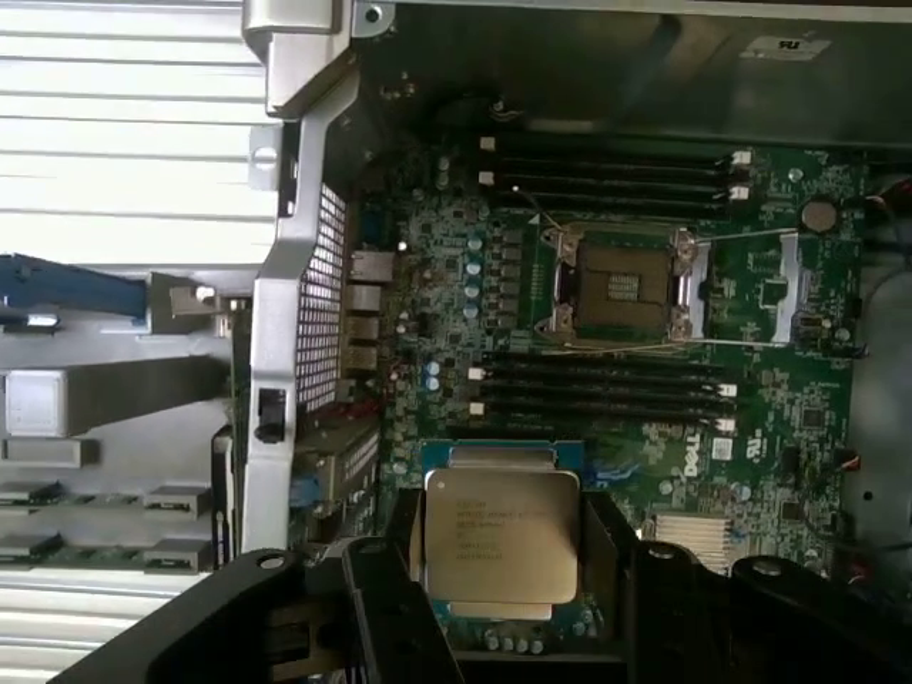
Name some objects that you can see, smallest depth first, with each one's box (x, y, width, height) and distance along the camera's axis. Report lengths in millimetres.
metal CPU socket: [425, 467, 155, 137], 136 mm
grey metal connector: [348, 251, 47, 33], 322 mm
green motherboard: [353, 138, 513, 435], 340 mm
black memory slot: [482, 158, 252, 33], 342 mm
black memory slot: [493, 174, 235, 30], 343 mm
metal CPU socket: [534, 222, 164, 126], 344 mm
black memory slot: [480, 382, 257, 33], 345 mm
black memory slot: [492, 190, 236, 29], 345 mm
black memory slot: [486, 368, 229, 24], 347 mm
black memory slot: [483, 352, 248, 28], 347 mm
black memory slot: [484, 399, 231, 26], 347 mm
grey metal connector: [142, 484, 70, 36], 353 mm
grey metal connector: [142, 539, 70, 34], 355 mm
grey metal connector: [0, 437, 101, 32], 364 mm

